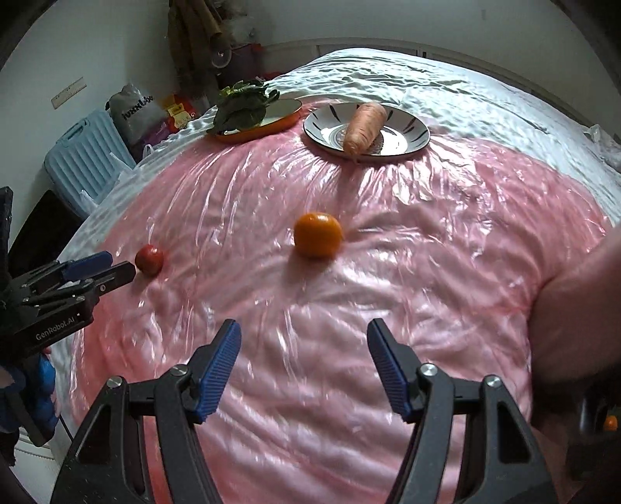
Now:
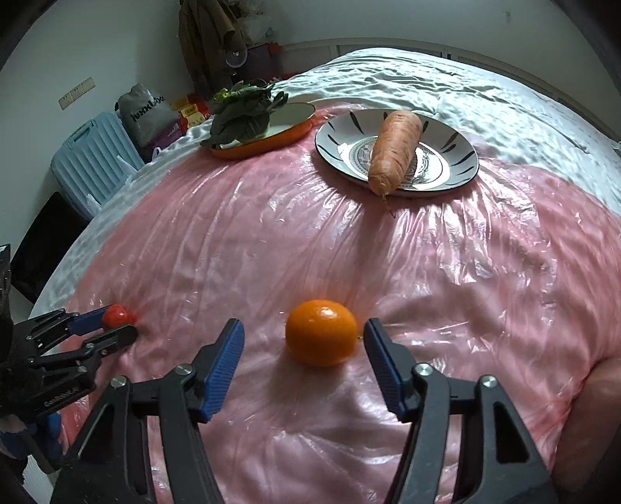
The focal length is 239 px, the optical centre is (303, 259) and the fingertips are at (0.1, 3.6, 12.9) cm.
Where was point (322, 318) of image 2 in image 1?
[318, 219]
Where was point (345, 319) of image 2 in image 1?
[333, 220]
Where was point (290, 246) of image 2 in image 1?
[291, 190]
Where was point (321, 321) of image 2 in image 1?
[318, 220]
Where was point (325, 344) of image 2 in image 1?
[321, 234]
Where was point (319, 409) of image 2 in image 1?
[322, 283]
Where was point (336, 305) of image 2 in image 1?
[327, 215]
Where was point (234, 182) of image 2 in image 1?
[244, 154]
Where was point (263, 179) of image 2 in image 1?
[266, 152]
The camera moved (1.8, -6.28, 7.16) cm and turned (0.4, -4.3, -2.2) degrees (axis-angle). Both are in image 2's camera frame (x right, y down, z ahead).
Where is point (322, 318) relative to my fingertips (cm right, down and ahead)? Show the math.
Match in image 1: (318, 219)
Lens distortion: small
Corrected for the turn = (318, 219) rotated by (-0.4, 4.3, 2.2) degrees = (338, 221)
Disparity in y = 221 - 318 = -97 px
Pixels from centre = 221 - 259 = -38 px
Depth = (focal length * move down - pixels from centre * move ahead) / disparity = (239 * (-6.28) - (-38) * 7.16) / (-97) = (-1500.92 - (-272.08)) / (-97) = -1228.84 / (-97) = 12.7 cm
Right of the camera = (x - centre x) * depth / focal length = (322 - 303) * 12.7 / 239 = 1.0 cm
Down from the camera = (y - centre y) * depth / focal length = (318 - 259) * 12.7 / 239 = 3.1 cm
Offset = (right, down, depth) - fingertips = (1.0, 3.1, 12.7) - (0.1, 3.6, 12.9) = (0.9, -0.5, -0.2) cm
Between the fingers? yes
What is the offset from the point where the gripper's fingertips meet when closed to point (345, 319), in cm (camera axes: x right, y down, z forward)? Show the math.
Match in image 1: (333, 220)
Lens distortion: small
Corrected for the turn = (333, 220) rotated by (-0.4, 4.3, 2.2) degrees = (353, 223)
Disparity in y = 223 - 319 = -96 px
Pixels from centre = 223 - 259 = -36 px
Depth = (focal length * move down - pixels from centre * move ahead) / disparity = (239 * (-6.28) - (-36) * 7.16) / (-96) = (-1500.92 - (-257.76)) / (-96) = -1243.16 / (-96) = 12.9 cm
Right of the camera = (x - centre x) * depth / focal length = (345 - 303) * 12.9 / 239 = 2.3 cm
Down from the camera = (y - centre y) * depth / focal length = (319 - 259) * 12.9 / 239 = 3.2 cm
Offset = (right, down, depth) - fingertips = (2.3, 3.2, 12.9) - (0.1, 3.6, 12.9) = (2.2, -0.4, 0.0) cm
Between the fingers? maybe
